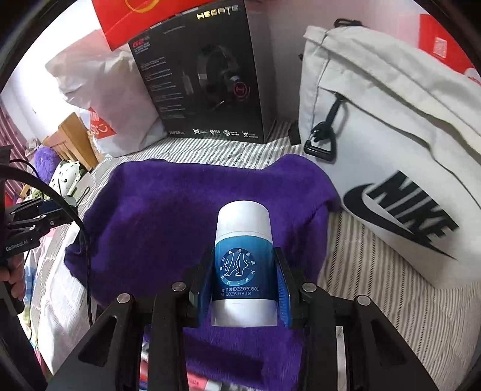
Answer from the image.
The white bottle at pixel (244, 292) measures 0.03 m across.
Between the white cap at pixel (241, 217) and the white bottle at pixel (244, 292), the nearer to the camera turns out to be the white bottle.
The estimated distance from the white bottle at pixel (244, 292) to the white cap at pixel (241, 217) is 0.04 m.
